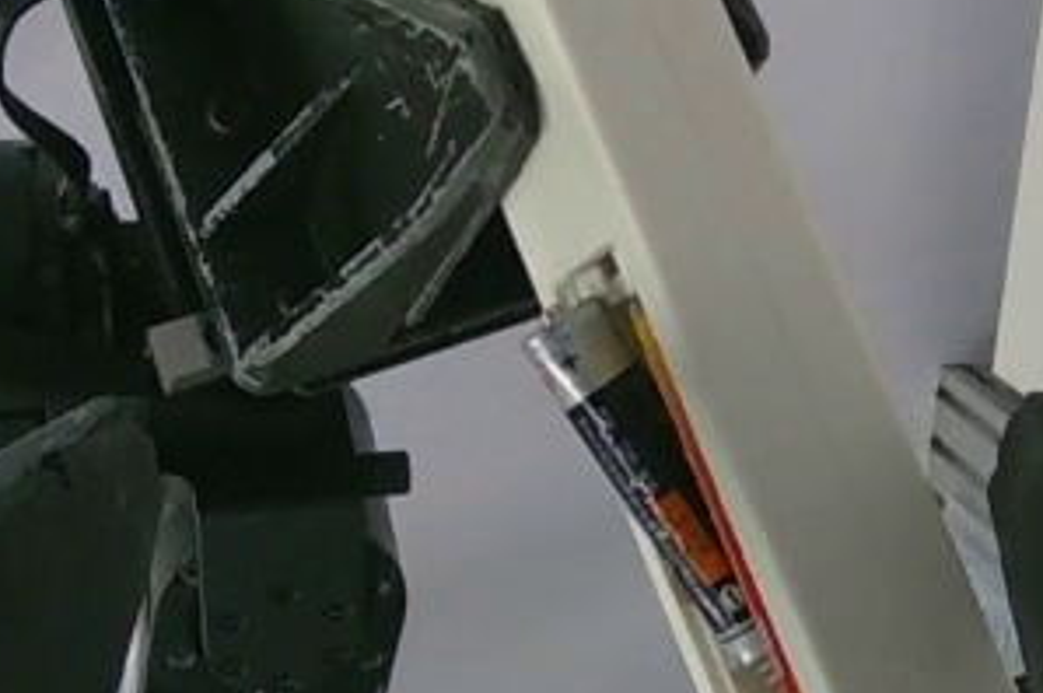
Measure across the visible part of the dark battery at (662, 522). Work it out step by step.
Real size ≈ 4.2 cm
Endpoints: (567, 306), (722, 655)
Apparent size = √((722 - 567)² + (655 - 306)²) = 382 px
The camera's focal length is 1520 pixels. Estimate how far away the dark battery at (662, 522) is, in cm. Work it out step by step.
Depth = focal length · real size / apparent size = 1520 · 4.2 / 382 = 16.7 cm
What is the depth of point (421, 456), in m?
0.755
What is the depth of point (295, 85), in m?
0.220
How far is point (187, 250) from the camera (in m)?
0.232
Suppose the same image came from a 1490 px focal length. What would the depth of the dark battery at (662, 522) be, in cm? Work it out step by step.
Depth = focal length · real size / apparent size = 1490 · 4.2 / 382 = 16.4 cm
